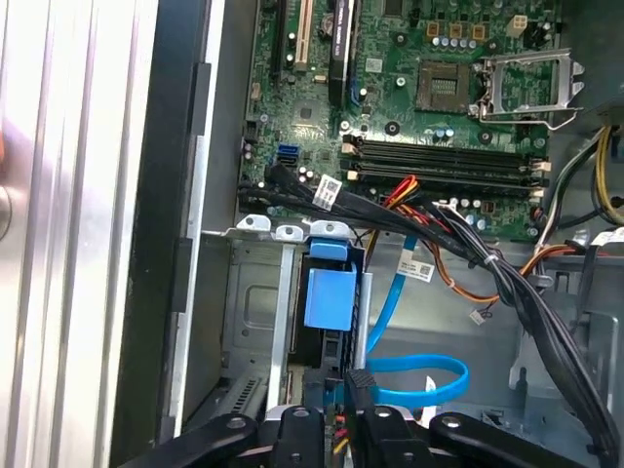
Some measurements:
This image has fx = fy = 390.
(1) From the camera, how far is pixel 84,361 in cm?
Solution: 34.3 centimeters.
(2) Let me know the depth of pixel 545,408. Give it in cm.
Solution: 29.0 centimeters.
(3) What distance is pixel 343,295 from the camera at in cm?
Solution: 17.4 centimeters.
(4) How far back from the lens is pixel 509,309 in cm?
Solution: 32.2 centimeters.
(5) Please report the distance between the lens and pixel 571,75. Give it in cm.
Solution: 28.6 centimeters.
